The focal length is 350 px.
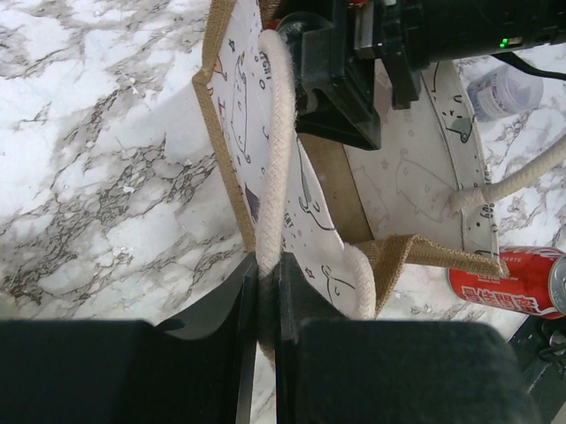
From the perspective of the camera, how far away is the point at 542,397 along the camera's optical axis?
436 mm

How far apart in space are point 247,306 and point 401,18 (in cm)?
12.3

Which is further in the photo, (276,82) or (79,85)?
(79,85)

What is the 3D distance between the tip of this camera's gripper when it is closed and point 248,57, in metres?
0.109

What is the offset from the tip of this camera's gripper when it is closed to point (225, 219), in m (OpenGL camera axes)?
(-0.049, 0.016, -0.169)

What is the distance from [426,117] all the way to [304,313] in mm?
208

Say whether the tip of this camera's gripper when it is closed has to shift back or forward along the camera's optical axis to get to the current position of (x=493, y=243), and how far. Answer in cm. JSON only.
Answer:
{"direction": "forward", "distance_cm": 6.2}

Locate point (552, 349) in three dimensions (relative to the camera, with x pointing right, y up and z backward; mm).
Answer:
(341, -170, -439)

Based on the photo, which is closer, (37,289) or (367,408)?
(367,408)

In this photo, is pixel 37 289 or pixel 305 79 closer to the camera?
pixel 305 79

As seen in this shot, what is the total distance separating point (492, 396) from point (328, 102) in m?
0.155

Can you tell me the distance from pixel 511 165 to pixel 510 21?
1.215 ft

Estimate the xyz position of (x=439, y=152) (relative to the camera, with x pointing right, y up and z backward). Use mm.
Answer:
(108, 45, -242)

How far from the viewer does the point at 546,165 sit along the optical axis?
0.666ft

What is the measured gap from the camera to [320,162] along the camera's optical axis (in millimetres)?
343

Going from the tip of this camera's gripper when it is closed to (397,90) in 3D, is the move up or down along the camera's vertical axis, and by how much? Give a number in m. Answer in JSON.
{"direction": "up", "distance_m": 0.083}

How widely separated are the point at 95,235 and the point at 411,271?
0.315m

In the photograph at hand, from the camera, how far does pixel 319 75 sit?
0.128 m

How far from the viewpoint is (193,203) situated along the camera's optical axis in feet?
1.016

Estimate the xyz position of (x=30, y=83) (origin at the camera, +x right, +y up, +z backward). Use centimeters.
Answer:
(-20.4, 10.6, -27.3)

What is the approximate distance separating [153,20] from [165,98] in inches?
2.80

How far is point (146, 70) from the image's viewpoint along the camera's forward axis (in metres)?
0.302

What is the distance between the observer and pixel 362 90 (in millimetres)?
144

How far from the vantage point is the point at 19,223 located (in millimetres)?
266

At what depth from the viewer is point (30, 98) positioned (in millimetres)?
272

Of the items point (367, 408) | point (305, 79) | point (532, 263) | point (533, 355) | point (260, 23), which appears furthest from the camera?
point (533, 355)

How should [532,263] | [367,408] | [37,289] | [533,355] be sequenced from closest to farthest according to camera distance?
[367,408] → [37,289] → [532,263] → [533,355]
